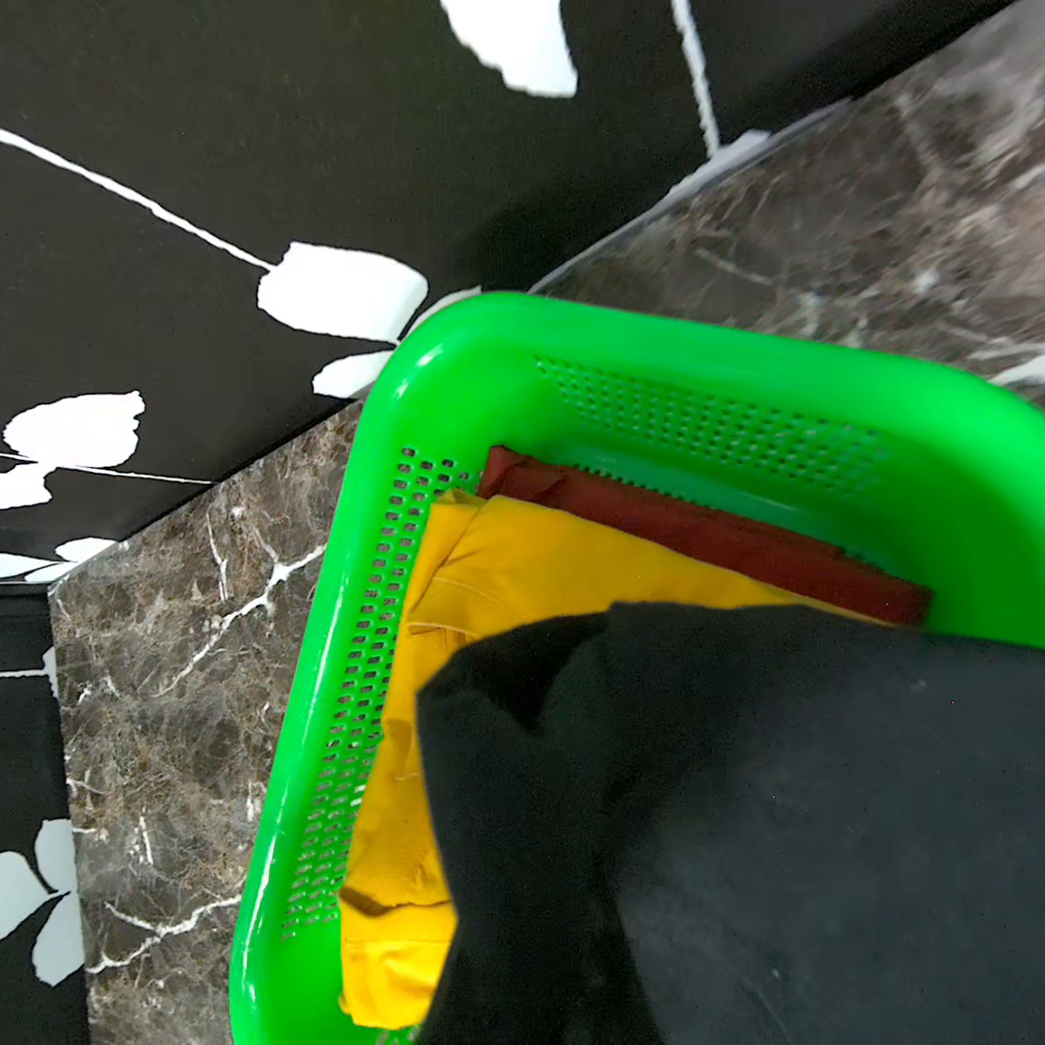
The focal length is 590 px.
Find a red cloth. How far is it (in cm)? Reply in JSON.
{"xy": [809, 568], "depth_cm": 23.8}
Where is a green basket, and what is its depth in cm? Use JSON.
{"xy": [873, 451], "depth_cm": 18.1}
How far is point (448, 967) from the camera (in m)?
0.069
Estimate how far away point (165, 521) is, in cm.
50.3
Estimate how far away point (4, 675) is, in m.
0.574
